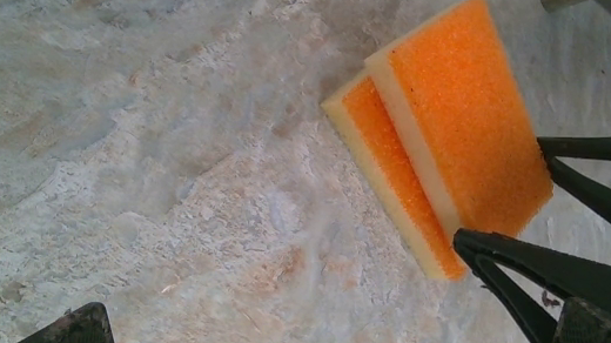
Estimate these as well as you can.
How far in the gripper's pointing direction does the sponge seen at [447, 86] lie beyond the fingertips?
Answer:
13.1 cm
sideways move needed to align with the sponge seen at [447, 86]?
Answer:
5.2 cm to the right
